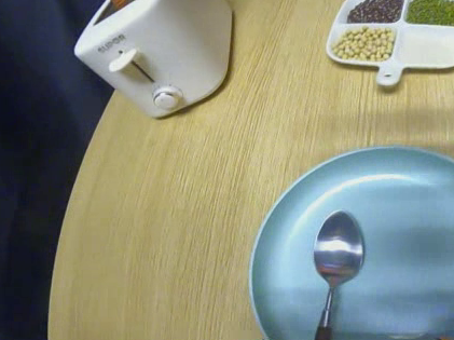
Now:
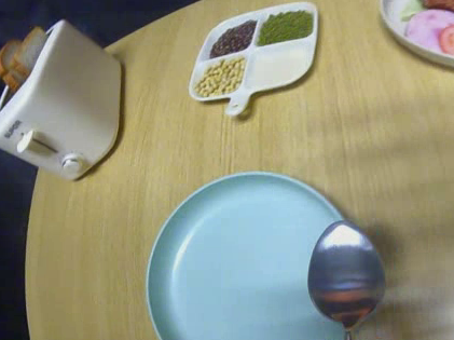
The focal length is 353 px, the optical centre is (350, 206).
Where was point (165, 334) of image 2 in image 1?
[263, 311]
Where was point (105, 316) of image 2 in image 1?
[166, 279]
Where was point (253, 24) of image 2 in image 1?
[399, 0]
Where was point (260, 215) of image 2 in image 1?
[408, 196]
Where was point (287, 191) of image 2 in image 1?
[452, 174]
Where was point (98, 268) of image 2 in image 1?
[171, 222]
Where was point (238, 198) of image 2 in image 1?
[385, 173]
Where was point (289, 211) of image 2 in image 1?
[452, 194]
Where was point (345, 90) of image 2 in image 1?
out of view
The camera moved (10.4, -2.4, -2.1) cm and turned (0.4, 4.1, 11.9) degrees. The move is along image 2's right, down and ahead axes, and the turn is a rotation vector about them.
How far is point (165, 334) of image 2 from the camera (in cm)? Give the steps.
Same point in image 1: (263, 311)
Lens distortion: too large to triangulate
Depth ≈ 27.2 cm
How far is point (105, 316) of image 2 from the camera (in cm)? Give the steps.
Same point in image 1: (166, 279)
Lens distortion: too large to triangulate
Depth ≈ 32.6 cm
